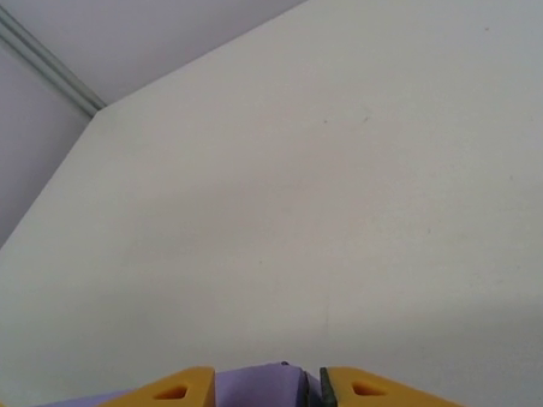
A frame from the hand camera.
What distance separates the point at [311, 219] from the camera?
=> The depth of the point at [311, 219] is 27.3 centimetres.
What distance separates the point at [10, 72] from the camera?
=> The depth of the point at [10, 72] is 77.4 centimetres.
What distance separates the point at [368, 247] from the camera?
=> The depth of the point at [368, 247] is 23.3 centimetres.
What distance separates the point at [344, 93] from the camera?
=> The depth of the point at [344, 93] is 34.1 centimetres.
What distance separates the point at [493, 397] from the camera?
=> The depth of the point at [493, 397] is 15.6 centimetres.
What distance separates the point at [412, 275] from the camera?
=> The depth of the point at [412, 275] is 20.7 centimetres.
